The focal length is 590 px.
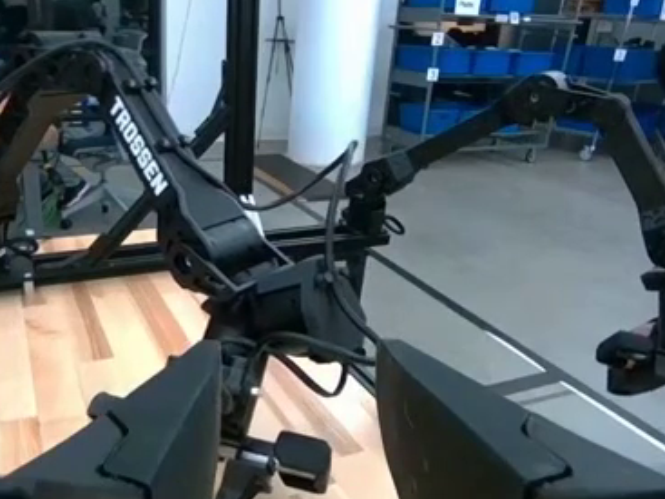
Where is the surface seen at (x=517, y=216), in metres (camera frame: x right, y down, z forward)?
(1.149, -0.203, 3.916)

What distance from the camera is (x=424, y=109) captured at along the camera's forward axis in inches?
186.46

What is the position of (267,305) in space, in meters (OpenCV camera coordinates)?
(-0.049, 0.041, 0.428)

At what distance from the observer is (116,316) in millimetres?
692

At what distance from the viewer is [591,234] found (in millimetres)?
3732

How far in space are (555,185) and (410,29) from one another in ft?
5.34

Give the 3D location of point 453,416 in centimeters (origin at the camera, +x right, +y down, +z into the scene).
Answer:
(1.5, 2.1, 7.7)

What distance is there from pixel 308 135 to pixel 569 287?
2164mm

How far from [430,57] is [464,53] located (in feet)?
0.95

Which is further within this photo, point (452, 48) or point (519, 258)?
point (452, 48)

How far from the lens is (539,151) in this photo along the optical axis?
5657 millimetres

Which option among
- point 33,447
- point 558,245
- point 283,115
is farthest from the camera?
point 283,115

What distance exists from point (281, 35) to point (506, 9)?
174.8 cm

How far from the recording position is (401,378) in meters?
0.09

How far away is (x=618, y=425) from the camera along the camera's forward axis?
2.02 m

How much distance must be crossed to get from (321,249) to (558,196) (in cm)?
388.3

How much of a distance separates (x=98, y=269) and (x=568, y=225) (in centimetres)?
352.9

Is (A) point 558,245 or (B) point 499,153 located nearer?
(A) point 558,245

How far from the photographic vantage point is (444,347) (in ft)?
7.66

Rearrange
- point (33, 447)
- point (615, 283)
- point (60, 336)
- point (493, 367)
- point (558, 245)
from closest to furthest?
point (33, 447) → point (60, 336) → point (493, 367) → point (615, 283) → point (558, 245)

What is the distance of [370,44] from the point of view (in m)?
4.24

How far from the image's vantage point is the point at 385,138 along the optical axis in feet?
16.31

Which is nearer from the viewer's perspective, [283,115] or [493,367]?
[493,367]
